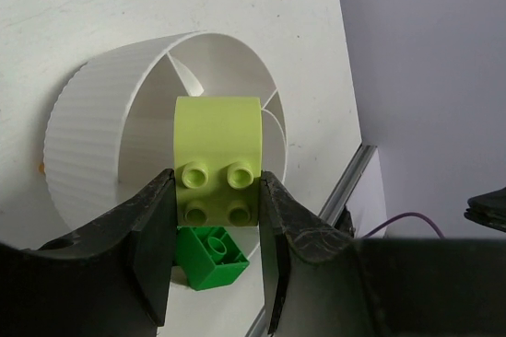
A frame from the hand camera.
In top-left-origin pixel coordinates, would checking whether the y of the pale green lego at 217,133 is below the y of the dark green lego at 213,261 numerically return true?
yes
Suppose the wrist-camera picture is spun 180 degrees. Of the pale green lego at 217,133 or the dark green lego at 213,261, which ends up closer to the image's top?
the dark green lego
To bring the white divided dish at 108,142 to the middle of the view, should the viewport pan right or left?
left
